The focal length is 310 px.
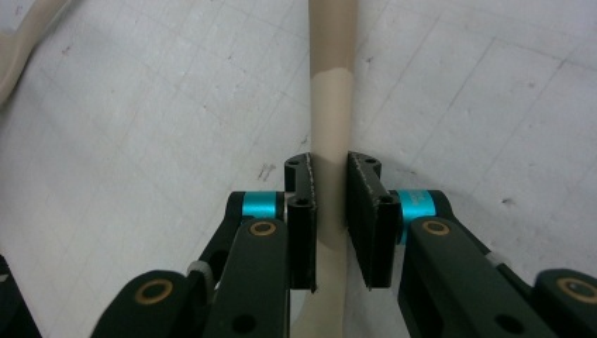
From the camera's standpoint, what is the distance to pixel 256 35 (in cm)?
13.7

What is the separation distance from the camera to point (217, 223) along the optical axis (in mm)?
135

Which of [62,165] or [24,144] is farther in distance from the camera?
[24,144]

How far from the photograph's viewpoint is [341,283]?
92mm

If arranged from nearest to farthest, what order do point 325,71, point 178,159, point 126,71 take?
point 325,71, point 178,159, point 126,71

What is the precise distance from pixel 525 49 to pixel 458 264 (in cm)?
7.4

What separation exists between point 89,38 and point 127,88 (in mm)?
60

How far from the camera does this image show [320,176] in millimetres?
94

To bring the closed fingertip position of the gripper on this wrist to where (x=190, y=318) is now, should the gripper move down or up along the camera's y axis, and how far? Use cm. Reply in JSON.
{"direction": "down", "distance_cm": 1.7}

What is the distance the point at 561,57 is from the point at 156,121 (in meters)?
0.166

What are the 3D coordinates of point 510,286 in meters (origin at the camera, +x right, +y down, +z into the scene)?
(0.036, 0.020, 0.051)

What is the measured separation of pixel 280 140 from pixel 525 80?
0.274 ft

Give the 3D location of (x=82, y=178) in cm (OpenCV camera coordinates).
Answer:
(-13.1, 0.6, 18.4)

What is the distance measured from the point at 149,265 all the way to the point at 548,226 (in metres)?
0.160

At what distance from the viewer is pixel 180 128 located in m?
0.151

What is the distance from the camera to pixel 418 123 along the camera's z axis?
0.102 m

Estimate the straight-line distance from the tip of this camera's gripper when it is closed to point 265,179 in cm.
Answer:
2.7

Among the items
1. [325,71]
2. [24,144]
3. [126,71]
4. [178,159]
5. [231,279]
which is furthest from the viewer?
[24,144]

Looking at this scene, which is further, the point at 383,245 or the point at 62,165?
the point at 62,165

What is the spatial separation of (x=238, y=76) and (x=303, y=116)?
4.0 cm

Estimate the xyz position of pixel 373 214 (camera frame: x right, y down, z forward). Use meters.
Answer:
(0.017, 0.010, 0.070)

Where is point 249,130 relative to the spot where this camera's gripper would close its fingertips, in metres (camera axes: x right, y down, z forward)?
(-0.030, -0.025, 0.020)

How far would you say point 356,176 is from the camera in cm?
8.3

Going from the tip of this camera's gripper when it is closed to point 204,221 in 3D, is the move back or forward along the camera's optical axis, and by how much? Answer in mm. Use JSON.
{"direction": "forward", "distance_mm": 26}

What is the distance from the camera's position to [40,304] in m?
0.187

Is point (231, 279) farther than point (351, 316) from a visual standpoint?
No

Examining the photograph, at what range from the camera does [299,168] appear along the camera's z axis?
0.088 meters
